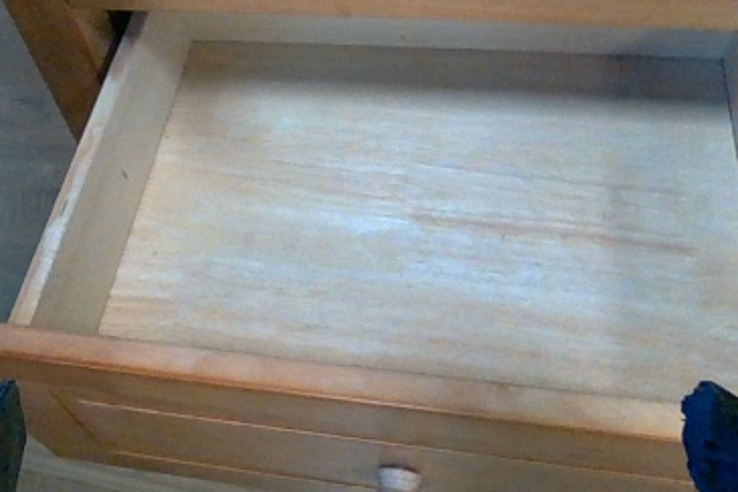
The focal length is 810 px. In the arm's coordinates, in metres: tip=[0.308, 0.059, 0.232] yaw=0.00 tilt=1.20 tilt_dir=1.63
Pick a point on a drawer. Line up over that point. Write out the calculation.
Drawer: at (334, 395)
Where the gripper would land: below the picture
Gap right in the picture ≈ -0.011 m
Gap up in the picture ≈ 0.084 m
Picture right, in the arm's axes = (cos(yaw), sin(yaw)) = (cos(0.00), sin(0.00)) = (1.000, 0.000)
Picture up, in the arm's axes = (-sin(yaw), cos(yaw)) = (0.000, 1.000)
Move = gap right · picture right + gap up · picture up = -0.011 · (1.000, 0.000) + 0.084 · (0.000, 1.000) = (-0.011, 0.084) m
Target = tip + move = (0.308, 0.059) + (-0.011, 0.084) = (0.297, 0.143) m
Distance to move = √((-0.011)² + 0.084²) = 0.085 m
Lined up already (within 0.02 m)? 0.085 ≥ 0.02, so no
